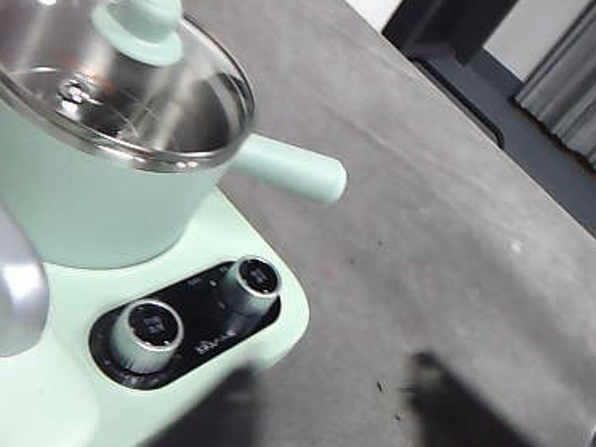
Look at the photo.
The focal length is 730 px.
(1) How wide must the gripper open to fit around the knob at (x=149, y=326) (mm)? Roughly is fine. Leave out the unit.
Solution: 32
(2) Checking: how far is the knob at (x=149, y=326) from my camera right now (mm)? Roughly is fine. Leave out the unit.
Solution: 366
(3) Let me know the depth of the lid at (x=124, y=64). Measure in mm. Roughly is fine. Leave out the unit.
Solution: 380
